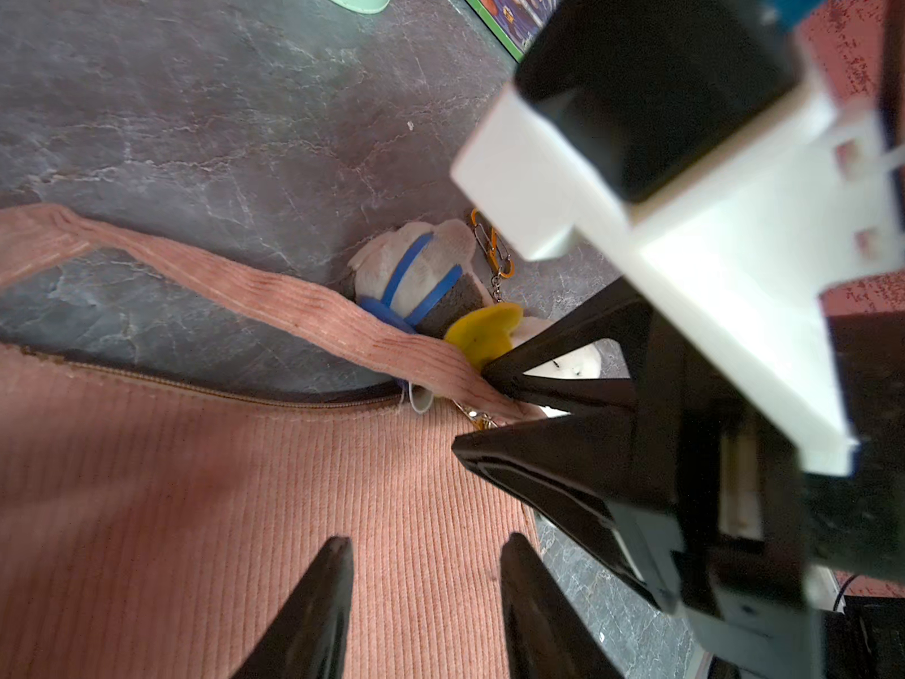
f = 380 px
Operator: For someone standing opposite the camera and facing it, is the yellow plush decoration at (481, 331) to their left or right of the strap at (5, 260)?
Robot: left
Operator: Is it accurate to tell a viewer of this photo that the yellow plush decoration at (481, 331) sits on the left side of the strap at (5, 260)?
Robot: no
